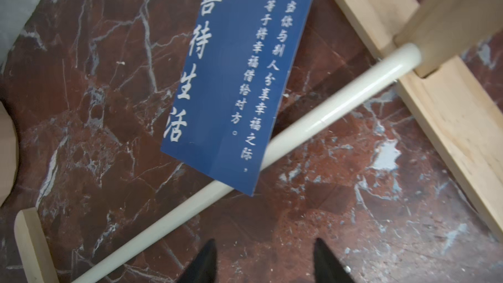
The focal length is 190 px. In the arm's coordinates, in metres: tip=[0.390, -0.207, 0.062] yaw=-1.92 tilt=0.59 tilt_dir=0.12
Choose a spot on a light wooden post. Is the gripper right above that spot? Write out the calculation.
Light wooden post: at (467, 7)
Going straight down, the gripper lands at: (283, 215)
Gap right in the image ≈ 0.078 m
Gap up in the image ≈ 0.091 m
Image right, in the arm's axes = (cos(yaw), sin(yaw)) = (cos(-1.92), sin(-1.92)) = (-0.342, -0.940)
Image up, in the arm's axes = (-sin(yaw), cos(yaw)) = (0.940, -0.342)
Move = gap right × image right + gap up × image up = 0.078 × (-0.342, -0.940) + 0.091 × (0.940, -0.342) = (0.059, -0.104) m
Target = tip + move = (0.390, -0.207) + (0.059, -0.104) = (0.449, -0.311) m
Distance to move = √(0.059² + (-0.104)²) = 0.120 m
Lined up (within 0.02 m)? 0.120 ≥ 0.02, so no
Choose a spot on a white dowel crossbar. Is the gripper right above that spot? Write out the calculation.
White dowel crossbar: at (403, 60)
Going straight down, the gripper lands at: (283, 215)
Gap right in the image ≈ 0.072 m
Gap up in the image ≈ 0.091 m
Image right, in the arm's axes = (cos(yaw), sin(yaw)) = (cos(-1.92), sin(-1.92)) = (-0.342, -0.940)
Image up, in the arm's axes = (-sin(yaw), cos(yaw)) = (0.940, -0.342)
Move = gap right × image right + gap up × image up = 0.072 × (-0.342, -0.940) + 0.091 × (0.940, -0.342) = (0.061, -0.099) m
Target = tip + move = (0.390, -0.207) + (0.061, -0.099) = (0.451, -0.306) m
Distance to move = √(0.061² + (-0.099)²) = 0.116 m
Lined up (within 0.02 m)? 0.116 ≥ 0.02, so no
